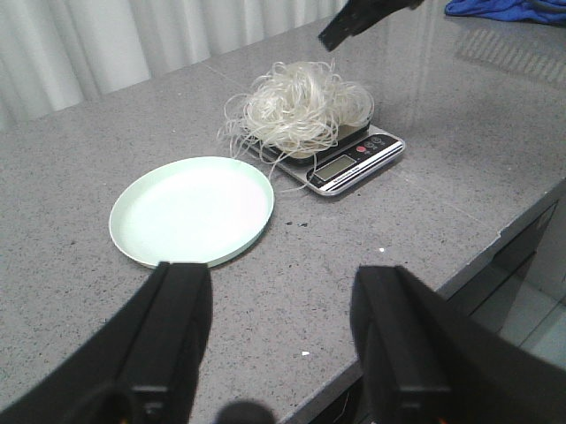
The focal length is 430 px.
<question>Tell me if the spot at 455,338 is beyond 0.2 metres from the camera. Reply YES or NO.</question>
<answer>NO.</answer>
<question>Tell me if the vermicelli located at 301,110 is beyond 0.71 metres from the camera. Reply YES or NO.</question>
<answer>NO.</answer>
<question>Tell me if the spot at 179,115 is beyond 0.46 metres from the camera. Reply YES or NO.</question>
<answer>YES.</answer>
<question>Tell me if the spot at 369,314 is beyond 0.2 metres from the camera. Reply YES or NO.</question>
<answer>NO.</answer>
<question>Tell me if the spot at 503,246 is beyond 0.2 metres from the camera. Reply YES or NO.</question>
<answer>YES.</answer>
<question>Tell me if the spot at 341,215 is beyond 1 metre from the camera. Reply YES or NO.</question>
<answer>NO.</answer>
